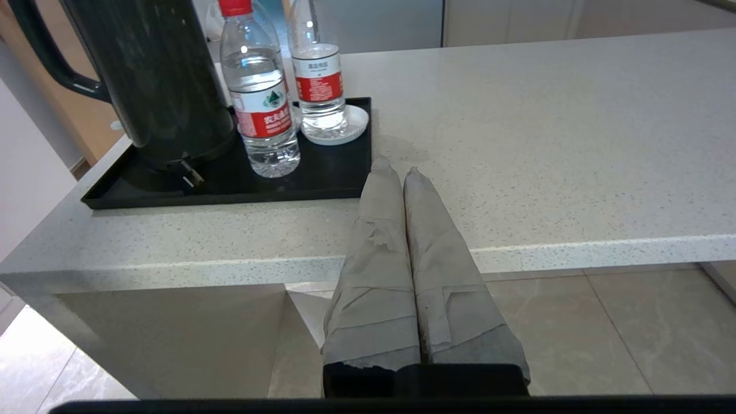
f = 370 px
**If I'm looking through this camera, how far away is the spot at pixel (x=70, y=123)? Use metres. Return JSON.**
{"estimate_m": 1.63}

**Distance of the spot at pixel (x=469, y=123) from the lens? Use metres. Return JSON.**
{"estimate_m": 0.50}

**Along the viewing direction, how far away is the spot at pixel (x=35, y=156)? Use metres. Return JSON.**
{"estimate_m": 1.38}

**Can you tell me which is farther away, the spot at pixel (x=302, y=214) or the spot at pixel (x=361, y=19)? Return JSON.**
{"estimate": "spot at pixel (x=361, y=19)"}

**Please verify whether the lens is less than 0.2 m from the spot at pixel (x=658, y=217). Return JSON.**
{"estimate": false}

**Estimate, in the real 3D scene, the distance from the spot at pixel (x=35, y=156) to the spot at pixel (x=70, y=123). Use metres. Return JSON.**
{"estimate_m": 0.32}

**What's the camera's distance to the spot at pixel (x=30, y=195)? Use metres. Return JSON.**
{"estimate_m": 1.36}

